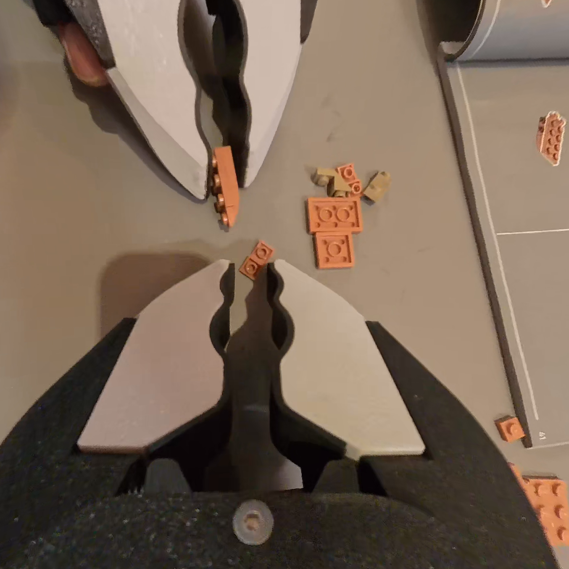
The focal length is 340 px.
For the open instruction booklet @ [568, 278] and point [175, 353], how much farther from the camera is the first?
9.0 cm
For the small orange two-stud plate @ [256, 259] and point [310, 329], how much farther from the camera is the first?
5.4 cm
For point [240, 97] and point [100, 437], how much farther from the camera is the first?
6.5 cm
From point [310, 329], how far is point [341, 198]?
8.4 cm
How long would a straight line from the open instruction booklet @ [568, 278] to the small orange two-stud plate @ [256, 259] be?
14.5 cm
Point [419, 116] is how far from the camera?
17.8 cm
